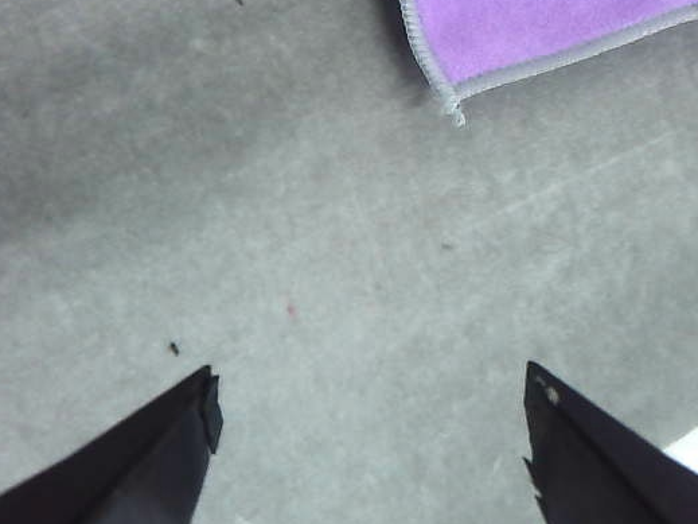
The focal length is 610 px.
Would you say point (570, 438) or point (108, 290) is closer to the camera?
point (570, 438)

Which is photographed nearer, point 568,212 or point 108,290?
point 108,290

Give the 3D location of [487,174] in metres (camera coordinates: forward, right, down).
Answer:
(0.253, 0.058, -0.037)

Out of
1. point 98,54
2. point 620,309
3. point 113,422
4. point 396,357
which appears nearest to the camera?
point 98,54

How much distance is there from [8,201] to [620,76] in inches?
9.72

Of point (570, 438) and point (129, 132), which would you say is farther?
point (129, 132)

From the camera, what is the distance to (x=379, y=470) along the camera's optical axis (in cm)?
26.0

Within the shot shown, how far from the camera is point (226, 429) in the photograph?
0.236 metres

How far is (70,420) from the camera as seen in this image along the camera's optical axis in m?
0.219

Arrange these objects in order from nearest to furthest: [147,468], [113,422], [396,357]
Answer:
[147,468] → [113,422] → [396,357]

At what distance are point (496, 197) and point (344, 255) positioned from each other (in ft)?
0.233

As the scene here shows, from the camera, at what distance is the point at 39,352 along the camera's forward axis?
212 mm

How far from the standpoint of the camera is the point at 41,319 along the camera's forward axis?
211 millimetres

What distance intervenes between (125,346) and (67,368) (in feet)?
0.064

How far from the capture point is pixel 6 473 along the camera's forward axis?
21.5 cm

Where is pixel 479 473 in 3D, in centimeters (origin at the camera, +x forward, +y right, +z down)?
(27.5, 5.8, 9.4)

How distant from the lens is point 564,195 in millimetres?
267

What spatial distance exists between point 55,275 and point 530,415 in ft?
0.537

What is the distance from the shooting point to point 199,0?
8.23 inches

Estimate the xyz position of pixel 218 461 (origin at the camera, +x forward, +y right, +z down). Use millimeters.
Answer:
(237, -49, 75)

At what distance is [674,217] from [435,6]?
0.521 feet

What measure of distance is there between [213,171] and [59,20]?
0.219ft

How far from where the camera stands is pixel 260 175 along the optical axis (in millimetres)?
225
